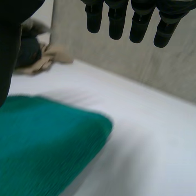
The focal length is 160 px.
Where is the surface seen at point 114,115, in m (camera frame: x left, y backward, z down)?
(-0.036, -0.369, 0.040)

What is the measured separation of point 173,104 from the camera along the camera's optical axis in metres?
0.547

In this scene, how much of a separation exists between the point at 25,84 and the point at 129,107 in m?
0.279

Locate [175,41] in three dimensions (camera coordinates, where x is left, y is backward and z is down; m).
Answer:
(-0.275, -0.592, -0.204)

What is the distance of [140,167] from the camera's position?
0.799 ft

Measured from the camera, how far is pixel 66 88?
1.474ft

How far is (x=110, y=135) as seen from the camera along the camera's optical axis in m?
0.295

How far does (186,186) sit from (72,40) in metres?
0.784

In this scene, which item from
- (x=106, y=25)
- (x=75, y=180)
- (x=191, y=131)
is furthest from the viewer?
(x=106, y=25)

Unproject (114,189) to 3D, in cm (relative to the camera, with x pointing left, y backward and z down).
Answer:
(-2.0, -20.0, 11.3)

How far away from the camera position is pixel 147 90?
2.045 feet

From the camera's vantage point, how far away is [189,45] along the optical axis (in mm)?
572

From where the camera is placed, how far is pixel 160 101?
0.543 metres

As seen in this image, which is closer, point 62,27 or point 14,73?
point 14,73

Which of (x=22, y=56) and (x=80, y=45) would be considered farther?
(x=80, y=45)

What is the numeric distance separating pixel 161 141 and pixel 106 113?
125 mm

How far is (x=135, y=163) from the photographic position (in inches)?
9.75

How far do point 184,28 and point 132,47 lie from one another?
0.193 meters

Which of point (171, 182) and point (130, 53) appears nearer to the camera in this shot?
point (171, 182)

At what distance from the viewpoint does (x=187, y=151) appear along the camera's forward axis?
310 millimetres

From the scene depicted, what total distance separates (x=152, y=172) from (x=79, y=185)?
0.112 m

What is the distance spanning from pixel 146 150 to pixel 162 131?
93mm

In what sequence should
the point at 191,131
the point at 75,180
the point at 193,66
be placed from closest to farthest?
the point at 75,180
the point at 191,131
the point at 193,66
